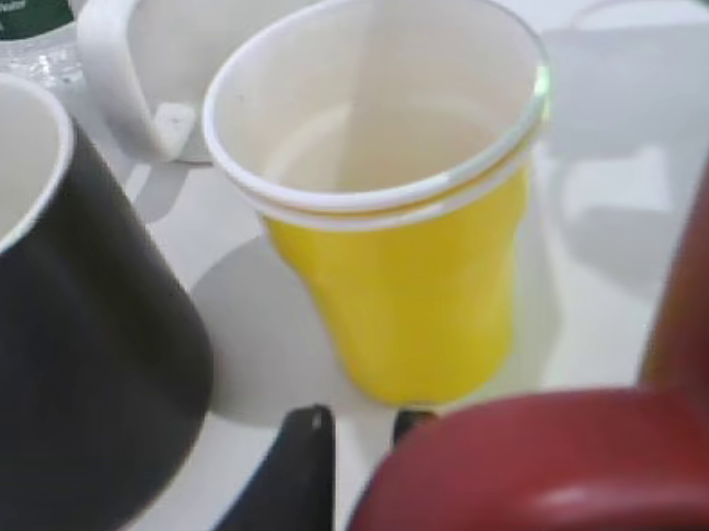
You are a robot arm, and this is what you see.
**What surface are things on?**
a white tabletop

**How far away from the viewer does pixel (306, 300) sit? Give it in inches.**
10.1 in

**Tell me how far into the scene the spot at (395, 214) sits, measured from the camera. Give it in inches.**
6.3 in

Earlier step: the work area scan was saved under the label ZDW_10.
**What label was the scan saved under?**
The scan was saved under the label ZDW_10.

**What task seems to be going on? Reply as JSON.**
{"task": "picking up or stacking cups"}

**Tell me how far into the scene pixel (67, 69) sits, measured from the camera. Give it in inches.**
14.0 in

**Is pixel (341, 239) more remote from the camera than pixel (304, 476)? Write 1 for yes and 0 for no.**
1

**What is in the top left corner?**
a clear plastic bottle with a green label

